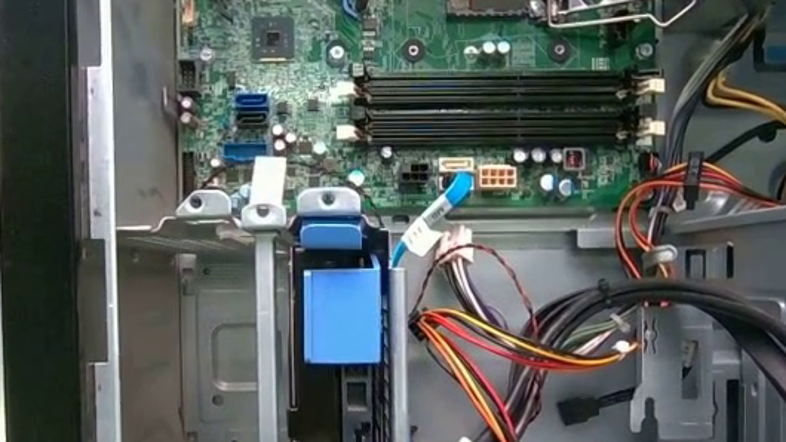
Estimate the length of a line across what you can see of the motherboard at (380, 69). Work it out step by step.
Actual span ≈ 24.2 cm
Endpoints: (178, 69), (651, 69)
Span in the image = 651 − 178 = 473 px
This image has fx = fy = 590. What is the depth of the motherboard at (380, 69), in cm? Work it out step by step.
Depth = focal length × actual span ÷ span in the image = 590 × 24.2 ÷ 473 = 30.2 cm
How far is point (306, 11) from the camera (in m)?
0.300
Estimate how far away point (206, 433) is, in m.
0.318
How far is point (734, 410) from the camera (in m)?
0.310
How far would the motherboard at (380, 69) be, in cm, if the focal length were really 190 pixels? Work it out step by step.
Depth = focal length × actual span ÷ span in the image = 190 × 24.2 ÷ 473 = 9.7 cm
